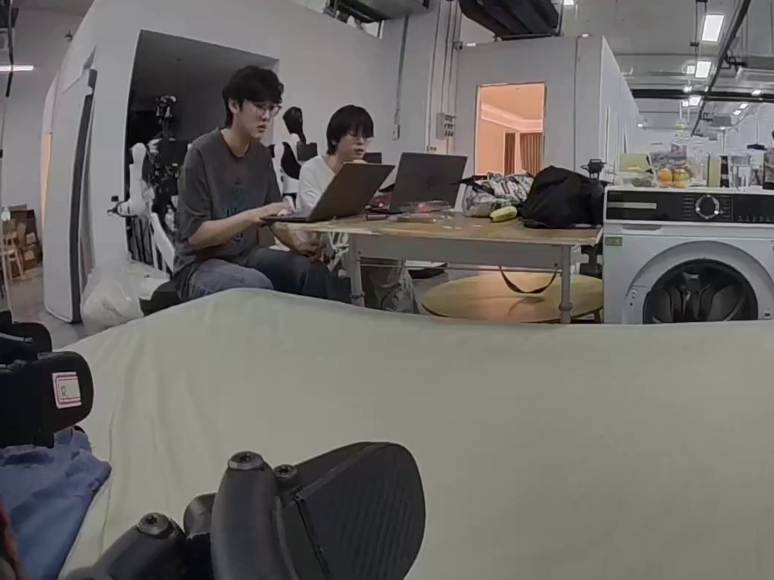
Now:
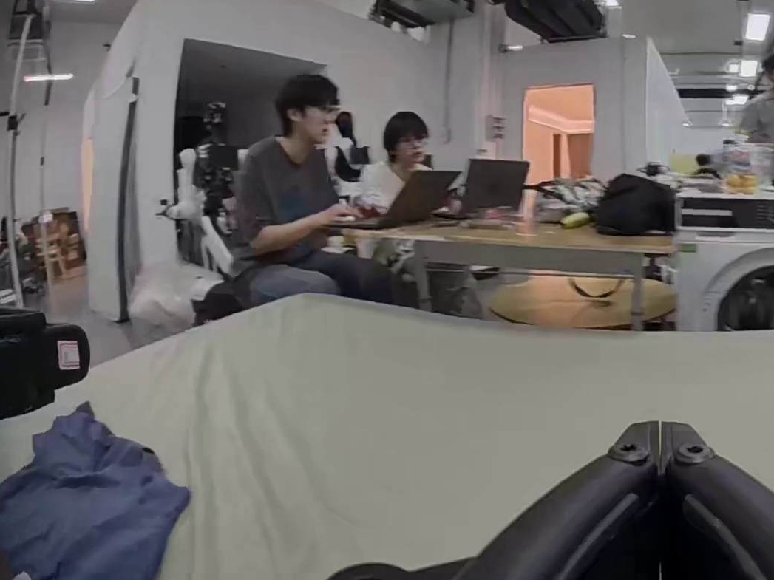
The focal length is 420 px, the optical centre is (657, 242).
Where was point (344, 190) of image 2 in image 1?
[291, 187]
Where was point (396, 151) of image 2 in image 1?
[338, 145]
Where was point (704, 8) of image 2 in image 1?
[660, 8]
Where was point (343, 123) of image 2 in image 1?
[291, 119]
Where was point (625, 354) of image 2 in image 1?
[543, 348]
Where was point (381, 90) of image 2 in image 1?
[333, 85]
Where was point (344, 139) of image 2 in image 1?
[291, 135]
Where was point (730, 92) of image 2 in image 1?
[685, 93]
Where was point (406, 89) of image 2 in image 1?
[359, 84]
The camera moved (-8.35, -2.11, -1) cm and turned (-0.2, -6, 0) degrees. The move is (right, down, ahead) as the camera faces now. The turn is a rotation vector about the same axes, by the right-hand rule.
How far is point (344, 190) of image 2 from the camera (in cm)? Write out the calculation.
In image 1: (291, 187)
Lens distortion: too large to triangulate
Depth ≈ 301.5 cm
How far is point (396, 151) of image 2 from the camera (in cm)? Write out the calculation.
In image 1: (338, 145)
Lens distortion: too large to triangulate
Depth ≈ 156.7 cm
